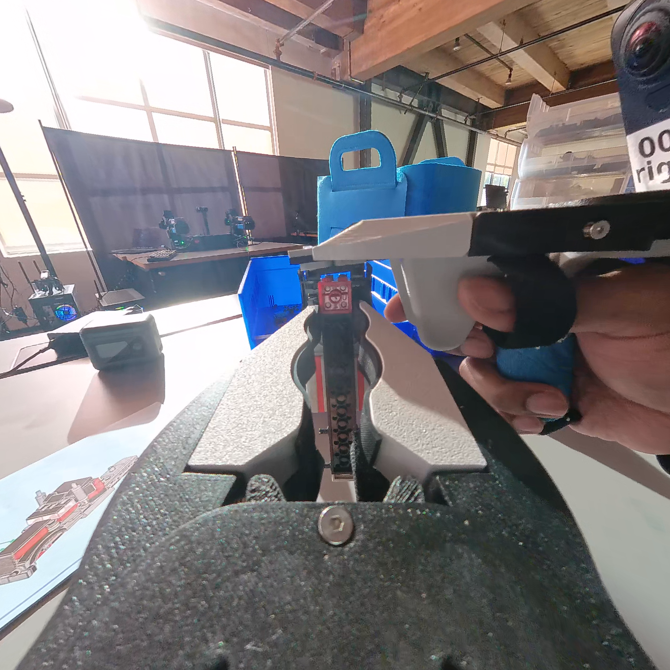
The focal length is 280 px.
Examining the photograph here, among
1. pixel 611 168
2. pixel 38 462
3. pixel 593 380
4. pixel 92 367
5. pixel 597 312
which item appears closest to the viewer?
pixel 597 312

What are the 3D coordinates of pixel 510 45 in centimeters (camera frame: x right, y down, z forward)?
(252.2, -415.8, 404.3)

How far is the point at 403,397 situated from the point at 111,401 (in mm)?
351

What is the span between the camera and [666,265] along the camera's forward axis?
0.321 ft

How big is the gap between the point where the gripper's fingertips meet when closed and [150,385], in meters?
0.293

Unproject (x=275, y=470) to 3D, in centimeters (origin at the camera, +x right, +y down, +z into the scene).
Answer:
(-1.5, 3.3, 6.9)

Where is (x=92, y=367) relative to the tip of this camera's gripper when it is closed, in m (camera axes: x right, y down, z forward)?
(-0.327, 0.060, 0.227)

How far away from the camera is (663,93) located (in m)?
0.114

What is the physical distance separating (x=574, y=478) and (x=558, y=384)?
133mm

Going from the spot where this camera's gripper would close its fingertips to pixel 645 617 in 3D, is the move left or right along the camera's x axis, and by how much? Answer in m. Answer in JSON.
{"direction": "right", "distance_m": 0.149}

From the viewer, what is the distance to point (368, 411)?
0.077 metres

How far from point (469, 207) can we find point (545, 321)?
71.2 centimetres

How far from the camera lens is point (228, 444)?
0.068 m

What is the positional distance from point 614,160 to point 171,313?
1.751m

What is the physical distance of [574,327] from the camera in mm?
105

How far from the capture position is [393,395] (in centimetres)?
8.2

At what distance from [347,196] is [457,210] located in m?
0.250

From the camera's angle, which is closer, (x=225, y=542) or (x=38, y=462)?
(x=225, y=542)

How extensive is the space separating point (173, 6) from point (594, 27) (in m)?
5.612

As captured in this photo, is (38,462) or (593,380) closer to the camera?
(593,380)

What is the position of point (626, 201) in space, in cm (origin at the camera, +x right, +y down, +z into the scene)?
(9.2, -4.2, 8.9)

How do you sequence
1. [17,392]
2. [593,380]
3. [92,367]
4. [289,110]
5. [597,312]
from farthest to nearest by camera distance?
[289,110], [92,367], [17,392], [593,380], [597,312]

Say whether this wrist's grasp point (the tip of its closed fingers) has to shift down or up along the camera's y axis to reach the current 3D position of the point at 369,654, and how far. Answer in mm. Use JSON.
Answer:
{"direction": "down", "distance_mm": 59}

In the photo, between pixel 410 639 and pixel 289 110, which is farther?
pixel 289 110

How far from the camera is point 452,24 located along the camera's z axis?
119.07 inches

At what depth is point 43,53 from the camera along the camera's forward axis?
2.487m

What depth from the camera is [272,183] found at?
3.998 m
